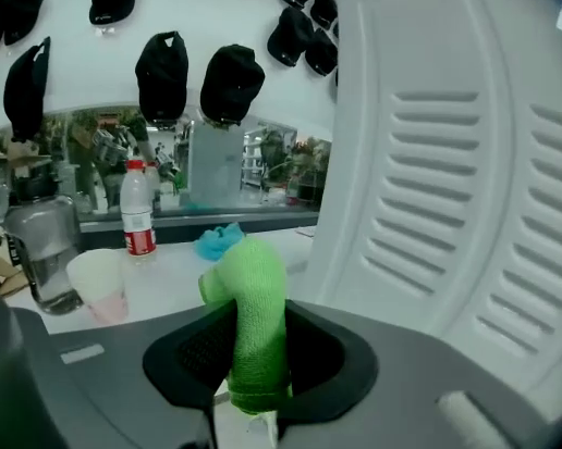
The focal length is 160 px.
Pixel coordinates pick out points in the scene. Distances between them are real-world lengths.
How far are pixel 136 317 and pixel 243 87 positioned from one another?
0.574 meters

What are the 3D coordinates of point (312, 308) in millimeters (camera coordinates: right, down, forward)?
(20, 53, 98)

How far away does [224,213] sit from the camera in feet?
1.848

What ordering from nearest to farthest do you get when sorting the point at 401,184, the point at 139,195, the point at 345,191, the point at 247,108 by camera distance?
the point at 401,184 < the point at 345,191 < the point at 139,195 < the point at 247,108

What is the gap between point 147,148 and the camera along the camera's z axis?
41.0cm

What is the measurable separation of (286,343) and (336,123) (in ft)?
0.532

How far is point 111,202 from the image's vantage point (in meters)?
0.429

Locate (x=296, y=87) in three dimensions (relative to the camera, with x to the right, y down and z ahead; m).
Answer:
(0.072, -0.513, 0.513)

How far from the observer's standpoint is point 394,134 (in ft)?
0.273

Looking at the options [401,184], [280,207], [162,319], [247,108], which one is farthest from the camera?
[280,207]

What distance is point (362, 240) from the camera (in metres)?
0.107

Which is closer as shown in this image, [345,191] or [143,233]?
[345,191]

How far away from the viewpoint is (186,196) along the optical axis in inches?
21.21

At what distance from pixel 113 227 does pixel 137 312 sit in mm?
276

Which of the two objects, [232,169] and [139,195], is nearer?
[139,195]

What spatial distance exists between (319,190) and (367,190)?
0.802 m

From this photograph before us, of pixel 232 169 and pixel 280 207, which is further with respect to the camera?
pixel 280 207

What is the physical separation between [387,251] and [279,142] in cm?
65.5

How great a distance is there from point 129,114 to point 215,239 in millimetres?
456

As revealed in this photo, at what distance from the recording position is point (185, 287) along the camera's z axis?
0.855ft

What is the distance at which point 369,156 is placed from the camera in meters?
0.098

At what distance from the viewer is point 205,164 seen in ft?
1.728

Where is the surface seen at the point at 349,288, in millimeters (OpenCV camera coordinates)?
(51, 47, 115)
